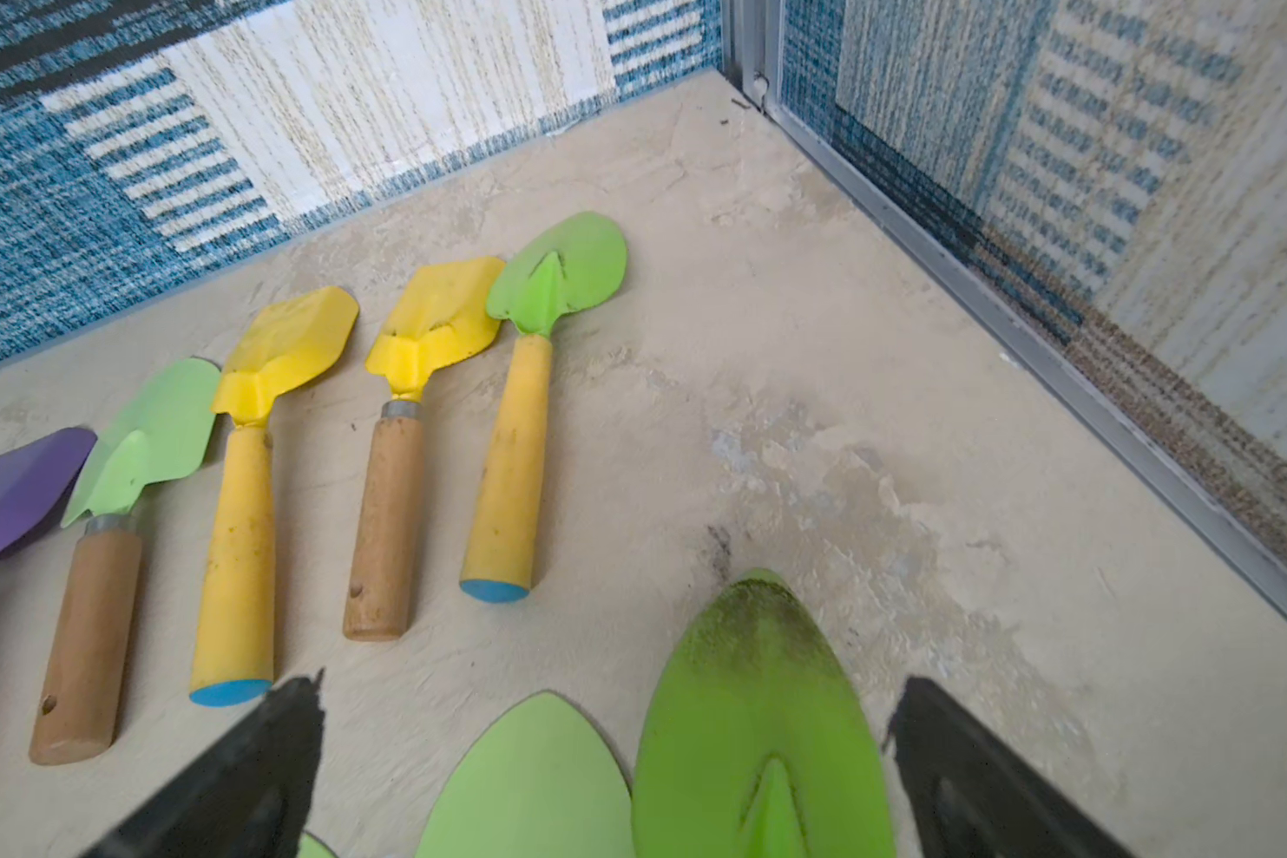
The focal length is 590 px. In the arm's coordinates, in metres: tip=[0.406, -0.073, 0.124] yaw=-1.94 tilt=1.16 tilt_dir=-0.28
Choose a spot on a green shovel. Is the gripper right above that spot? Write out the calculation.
Green shovel: pixel (764, 776)
Where the gripper would land: (671, 792)
Offset right in the picture ≈ 0.025 m
Offset up in the picture ≈ 0.004 m
Picture right, in the arm's axes = (cos(yaw), sin(yaw)) = (cos(-1.94), sin(-1.94)) = (-0.361, -0.933)
Picture up, in the arm's axes = (-sin(yaw), cos(yaw)) = (0.933, -0.361)
Move = offset right · picture right + offset up · picture up = 0.025 · (-0.361, -0.933) + 0.004 · (0.933, -0.361) = (-0.005, -0.025) m
New position = tip + move = (0.406, -0.073) + (-0.005, -0.025) = (0.401, -0.098) m
Distance to move = √((-0.005)² + (-0.025)²) = 0.025 m
Lined up (within 0.02 m)? 0.025 ≥ 0.02, so no
